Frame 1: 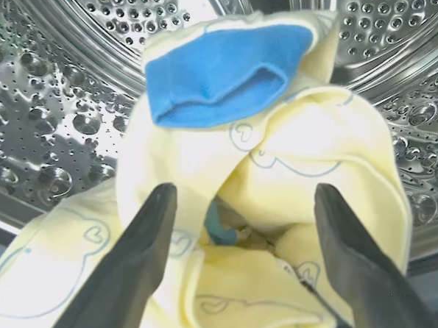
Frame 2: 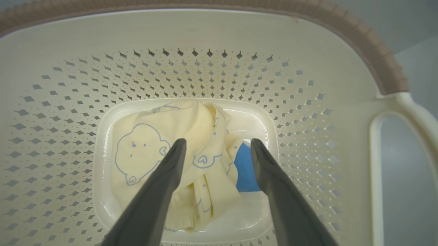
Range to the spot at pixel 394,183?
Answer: ~10.0 inches.
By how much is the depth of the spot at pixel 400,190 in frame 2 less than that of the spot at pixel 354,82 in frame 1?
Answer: 5.1 inches.
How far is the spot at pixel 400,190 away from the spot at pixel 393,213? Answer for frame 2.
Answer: ~1.5 inches.
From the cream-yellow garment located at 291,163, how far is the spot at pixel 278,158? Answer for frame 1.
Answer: ~0.2 inches.
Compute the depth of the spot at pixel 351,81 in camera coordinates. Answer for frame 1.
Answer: ~15.1 inches.
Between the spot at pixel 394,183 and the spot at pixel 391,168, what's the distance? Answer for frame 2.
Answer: ~0.9 inches.
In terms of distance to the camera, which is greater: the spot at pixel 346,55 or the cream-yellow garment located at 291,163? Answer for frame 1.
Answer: The spot at pixel 346,55.
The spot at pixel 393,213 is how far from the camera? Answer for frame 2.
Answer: ~9.8 inches.
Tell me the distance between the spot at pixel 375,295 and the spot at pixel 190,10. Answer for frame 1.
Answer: ~14.3 inches.
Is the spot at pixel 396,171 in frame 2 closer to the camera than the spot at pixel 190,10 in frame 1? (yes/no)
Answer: Yes.
